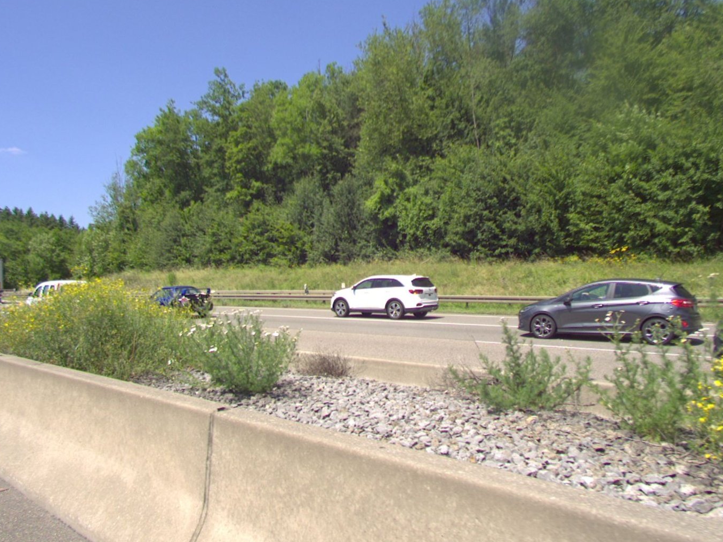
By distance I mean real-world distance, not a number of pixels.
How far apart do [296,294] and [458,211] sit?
10474mm

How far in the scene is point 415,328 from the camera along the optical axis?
56.5 feet

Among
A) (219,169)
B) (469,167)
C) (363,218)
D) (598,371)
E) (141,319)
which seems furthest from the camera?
(219,169)

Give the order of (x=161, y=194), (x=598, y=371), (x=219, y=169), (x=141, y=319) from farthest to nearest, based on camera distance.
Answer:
(x=161, y=194) → (x=219, y=169) → (x=598, y=371) → (x=141, y=319)

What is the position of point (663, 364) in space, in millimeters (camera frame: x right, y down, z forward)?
(5106, 1545, 9205)

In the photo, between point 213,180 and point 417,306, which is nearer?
point 417,306

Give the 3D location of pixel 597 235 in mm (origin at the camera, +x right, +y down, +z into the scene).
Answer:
(11599, -1698, 26598)

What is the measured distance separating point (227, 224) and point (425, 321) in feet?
99.5

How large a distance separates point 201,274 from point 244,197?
24.6ft

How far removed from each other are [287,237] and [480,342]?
28474mm

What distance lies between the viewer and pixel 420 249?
113ft

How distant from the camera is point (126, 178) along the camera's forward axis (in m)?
69.9

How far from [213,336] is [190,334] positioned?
40 cm

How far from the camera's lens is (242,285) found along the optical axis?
3966 centimetres

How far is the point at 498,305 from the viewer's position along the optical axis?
76.1ft

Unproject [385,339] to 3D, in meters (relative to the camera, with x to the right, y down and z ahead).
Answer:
(0.63, 1.74, 13.92)

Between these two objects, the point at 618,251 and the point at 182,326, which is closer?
the point at 182,326

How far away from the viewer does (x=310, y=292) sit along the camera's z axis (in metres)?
33.3

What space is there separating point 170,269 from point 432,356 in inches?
1753

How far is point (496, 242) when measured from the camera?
30.0 meters

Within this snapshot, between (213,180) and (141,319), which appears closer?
(141,319)

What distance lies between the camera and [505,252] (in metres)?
29.4

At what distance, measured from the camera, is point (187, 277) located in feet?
149
